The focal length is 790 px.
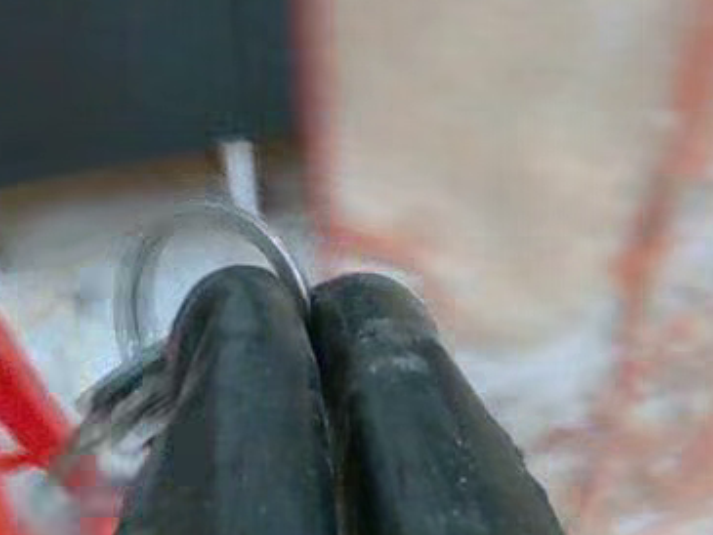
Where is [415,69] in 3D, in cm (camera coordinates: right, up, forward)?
(1.8, 6.2, 25.8)

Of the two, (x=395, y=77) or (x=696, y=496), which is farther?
(x=696, y=496)

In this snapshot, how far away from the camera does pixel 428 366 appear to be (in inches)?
2.81

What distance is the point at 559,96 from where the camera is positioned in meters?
0.284

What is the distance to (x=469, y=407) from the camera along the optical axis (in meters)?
0.068

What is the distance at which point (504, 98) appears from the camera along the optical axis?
0.909 ft

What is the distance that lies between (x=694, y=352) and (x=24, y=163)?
0.773m

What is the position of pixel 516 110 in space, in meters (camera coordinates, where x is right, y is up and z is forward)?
(0.054, 0.053, 0.282)

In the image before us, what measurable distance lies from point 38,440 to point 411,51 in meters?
0.583

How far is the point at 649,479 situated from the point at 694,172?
23.5 cm

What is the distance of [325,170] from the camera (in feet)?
0.909

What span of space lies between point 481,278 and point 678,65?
0.102 m

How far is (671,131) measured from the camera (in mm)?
313

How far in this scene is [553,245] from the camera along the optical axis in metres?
0.331

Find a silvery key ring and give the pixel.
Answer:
[200, 245]

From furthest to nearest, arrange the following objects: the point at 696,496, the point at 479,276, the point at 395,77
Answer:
the point at 696,496, the point at 479,276, the point at 395,77

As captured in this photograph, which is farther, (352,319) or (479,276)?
(479,276)

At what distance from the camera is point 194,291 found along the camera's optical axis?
3.37 inches
